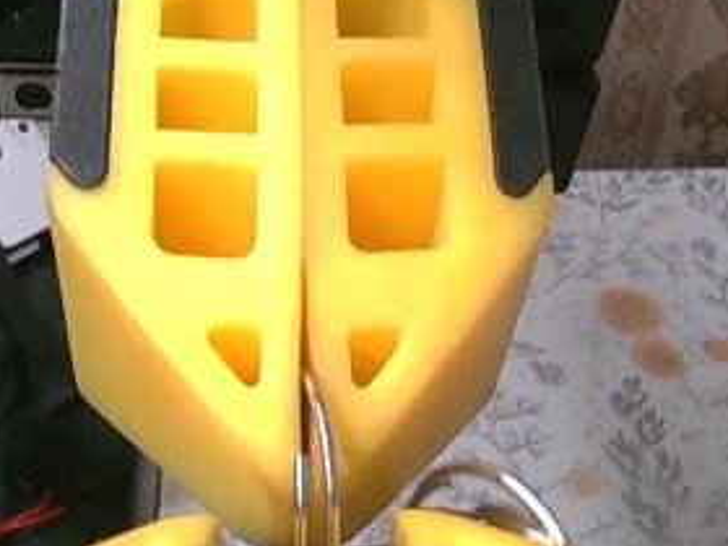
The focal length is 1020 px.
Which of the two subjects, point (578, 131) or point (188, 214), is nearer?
point (188, 214)

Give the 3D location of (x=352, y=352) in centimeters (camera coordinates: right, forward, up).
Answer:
(-0.1, 9.6, -0.7)

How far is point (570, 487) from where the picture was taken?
52.3cm

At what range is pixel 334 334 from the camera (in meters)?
0.095

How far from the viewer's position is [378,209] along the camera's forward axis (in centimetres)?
10.5

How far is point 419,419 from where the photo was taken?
98 mm

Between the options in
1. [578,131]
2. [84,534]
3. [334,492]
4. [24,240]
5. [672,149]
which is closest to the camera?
[334,492]

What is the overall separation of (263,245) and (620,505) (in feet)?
1.495

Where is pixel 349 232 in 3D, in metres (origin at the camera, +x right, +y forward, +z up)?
(-0.002, 0.106, 0.004)

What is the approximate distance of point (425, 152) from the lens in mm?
103

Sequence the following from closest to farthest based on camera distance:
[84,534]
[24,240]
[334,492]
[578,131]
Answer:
[334,492], [578,131], [24,240], [84,534]

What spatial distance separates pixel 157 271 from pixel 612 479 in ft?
1.532

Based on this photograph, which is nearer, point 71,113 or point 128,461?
point 71,113

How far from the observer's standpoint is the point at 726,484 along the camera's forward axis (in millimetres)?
529

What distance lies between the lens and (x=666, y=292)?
2.089ft

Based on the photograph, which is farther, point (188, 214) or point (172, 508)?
point (172, 508)

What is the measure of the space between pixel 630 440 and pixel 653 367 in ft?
0.190

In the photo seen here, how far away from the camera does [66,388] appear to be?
0.414m

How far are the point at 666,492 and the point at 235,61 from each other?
468 mm

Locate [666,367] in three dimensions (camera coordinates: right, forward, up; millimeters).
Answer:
(169, 588, -52)

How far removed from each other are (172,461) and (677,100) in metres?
0.749

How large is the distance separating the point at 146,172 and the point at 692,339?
55.4cm

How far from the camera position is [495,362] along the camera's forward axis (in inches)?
4.32
